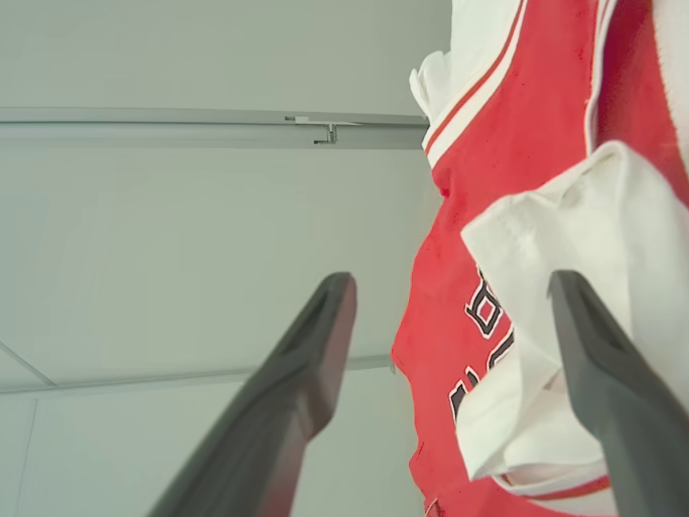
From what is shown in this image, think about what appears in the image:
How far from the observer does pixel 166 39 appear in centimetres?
65.5

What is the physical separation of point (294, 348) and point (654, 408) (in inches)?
2.26

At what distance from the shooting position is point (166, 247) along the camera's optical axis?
98.6 centimetres

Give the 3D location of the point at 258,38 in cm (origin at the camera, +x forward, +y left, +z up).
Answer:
(65.9, 10.8, 28.2)

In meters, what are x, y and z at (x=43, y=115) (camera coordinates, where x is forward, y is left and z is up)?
(0.729, 0.395, 0.191)

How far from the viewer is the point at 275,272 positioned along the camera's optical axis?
3.530 ft

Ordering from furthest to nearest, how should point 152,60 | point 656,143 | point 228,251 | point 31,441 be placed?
point 31,441, point 228,251, point 152,60, point 656,143

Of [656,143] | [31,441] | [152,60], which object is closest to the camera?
[656,143]

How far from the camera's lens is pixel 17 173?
813 mm

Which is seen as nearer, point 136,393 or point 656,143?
point 656,143

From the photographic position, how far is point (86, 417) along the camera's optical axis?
139.9 cm

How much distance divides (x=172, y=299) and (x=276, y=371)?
1098mm

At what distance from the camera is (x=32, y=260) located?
0.983m

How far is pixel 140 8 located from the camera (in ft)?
2.038

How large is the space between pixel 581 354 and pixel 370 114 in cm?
73.1

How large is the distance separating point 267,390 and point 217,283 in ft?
3.426

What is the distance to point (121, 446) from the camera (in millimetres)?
1384

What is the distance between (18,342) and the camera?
120.3 centimetres

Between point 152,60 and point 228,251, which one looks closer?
point 152,60

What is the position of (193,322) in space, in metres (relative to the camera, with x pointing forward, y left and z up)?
(1.211, 0.333, -0.146)

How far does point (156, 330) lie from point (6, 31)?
0.728 m

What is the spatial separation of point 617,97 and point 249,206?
31.92 inches

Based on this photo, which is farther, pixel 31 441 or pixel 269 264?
pixel 31 441
